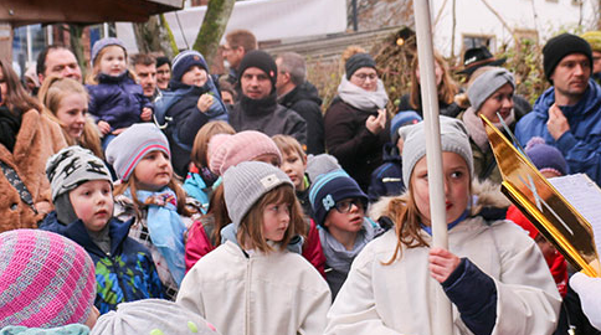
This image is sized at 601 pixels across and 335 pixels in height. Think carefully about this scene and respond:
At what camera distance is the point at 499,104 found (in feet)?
20.7

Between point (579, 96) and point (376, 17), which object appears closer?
point (579, 96)

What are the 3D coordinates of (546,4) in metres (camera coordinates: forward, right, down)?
(36.35, 9.13, -6.05)

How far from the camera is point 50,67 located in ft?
24.0

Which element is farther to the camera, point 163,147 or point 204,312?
point 163,147

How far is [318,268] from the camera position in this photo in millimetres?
4733

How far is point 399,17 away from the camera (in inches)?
1024

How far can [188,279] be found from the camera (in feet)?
13.8

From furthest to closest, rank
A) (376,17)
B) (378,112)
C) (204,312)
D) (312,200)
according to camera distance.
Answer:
(376,17)
(378,112)
(312,200)
(204,312)

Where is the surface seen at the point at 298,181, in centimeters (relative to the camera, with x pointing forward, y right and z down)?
(573, -1, 8)

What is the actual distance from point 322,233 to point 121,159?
114 centimetres

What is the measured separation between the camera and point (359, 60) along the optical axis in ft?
26.0

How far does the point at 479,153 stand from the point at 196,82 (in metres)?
3.39

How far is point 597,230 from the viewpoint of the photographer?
264 centimetres

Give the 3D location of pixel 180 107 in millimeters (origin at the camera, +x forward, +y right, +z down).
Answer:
(7607, -934, -469)

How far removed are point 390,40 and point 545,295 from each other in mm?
9750

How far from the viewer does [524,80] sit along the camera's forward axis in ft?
36.5

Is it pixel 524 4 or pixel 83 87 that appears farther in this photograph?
pixel 524 4

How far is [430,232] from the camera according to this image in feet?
12.3

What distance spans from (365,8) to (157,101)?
1728 centimetres

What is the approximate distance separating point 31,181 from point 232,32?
5.33m

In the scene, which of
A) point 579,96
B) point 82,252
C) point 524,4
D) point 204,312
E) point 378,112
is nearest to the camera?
point 82,252

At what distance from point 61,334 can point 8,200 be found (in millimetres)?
2875
